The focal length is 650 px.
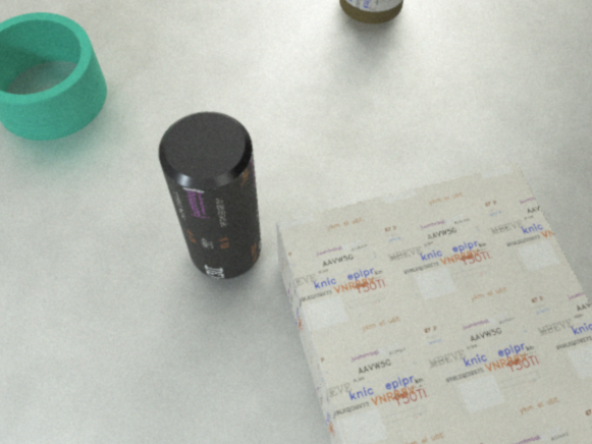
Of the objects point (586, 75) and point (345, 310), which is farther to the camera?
point (586, 75)

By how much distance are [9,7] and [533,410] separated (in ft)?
1.795

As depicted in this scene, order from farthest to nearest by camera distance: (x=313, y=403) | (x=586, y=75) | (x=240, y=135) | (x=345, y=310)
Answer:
(x=586, y=75) > (x=313, y=403) > (x=345, y=310) > (x=240, y=135)

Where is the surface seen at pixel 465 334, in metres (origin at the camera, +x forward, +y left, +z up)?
(0.384, -0.101, -0.067)

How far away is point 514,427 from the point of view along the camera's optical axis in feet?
1.177

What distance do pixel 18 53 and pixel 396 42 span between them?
323mm

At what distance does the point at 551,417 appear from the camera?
362mm

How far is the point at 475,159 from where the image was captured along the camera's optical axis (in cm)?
52.1

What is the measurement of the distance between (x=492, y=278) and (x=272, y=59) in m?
0.282

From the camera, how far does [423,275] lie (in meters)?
0.402

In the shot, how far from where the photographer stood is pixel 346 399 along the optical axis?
0.365 m

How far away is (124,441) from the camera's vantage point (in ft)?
1.368

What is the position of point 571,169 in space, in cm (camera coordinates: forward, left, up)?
(51.7, -22.1, 4.2)

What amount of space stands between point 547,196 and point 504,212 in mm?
103

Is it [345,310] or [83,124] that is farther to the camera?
[83,124]

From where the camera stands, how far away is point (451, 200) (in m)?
0.427

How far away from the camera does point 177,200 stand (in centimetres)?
37.8
